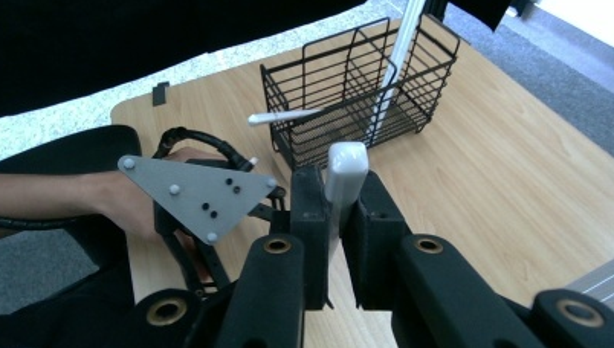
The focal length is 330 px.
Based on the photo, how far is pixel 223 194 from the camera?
0.738 feet

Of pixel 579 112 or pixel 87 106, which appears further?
pixel 87 106

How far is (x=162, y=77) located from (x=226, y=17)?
0.472m

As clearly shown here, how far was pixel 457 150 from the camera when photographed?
1.461 feet

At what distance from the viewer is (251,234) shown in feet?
1.266

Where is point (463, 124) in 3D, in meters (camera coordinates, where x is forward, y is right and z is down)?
(0.473, 0.222, -0.070)

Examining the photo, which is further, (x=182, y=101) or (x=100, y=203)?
(x=182, y=101)

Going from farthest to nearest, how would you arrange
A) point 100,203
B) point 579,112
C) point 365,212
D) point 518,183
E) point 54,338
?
1. point 579,112
2. point 518,183
3. point 54,338
4. point 100,203
5. point 365,212

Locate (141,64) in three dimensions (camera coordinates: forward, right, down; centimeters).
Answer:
(124.9, -63.2, -41.7)

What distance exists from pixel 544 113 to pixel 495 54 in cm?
127.8

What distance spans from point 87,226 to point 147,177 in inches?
14.15

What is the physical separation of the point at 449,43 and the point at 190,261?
56.0cm

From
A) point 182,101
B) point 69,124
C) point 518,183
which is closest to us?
point 518,183

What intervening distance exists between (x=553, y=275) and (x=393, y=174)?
0.197m

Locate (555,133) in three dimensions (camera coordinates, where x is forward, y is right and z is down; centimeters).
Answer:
(45.7, 34.0, -5.5)

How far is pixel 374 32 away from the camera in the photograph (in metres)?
0.611

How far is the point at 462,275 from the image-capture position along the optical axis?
6.1cm

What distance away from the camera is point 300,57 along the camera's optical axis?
1.890ft

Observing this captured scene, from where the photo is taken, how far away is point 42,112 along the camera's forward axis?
1.470m

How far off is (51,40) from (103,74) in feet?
0.617

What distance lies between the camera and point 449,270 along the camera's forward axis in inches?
2.46

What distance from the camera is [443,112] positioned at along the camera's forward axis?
487 millimetres

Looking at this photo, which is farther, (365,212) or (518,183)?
(518,183)
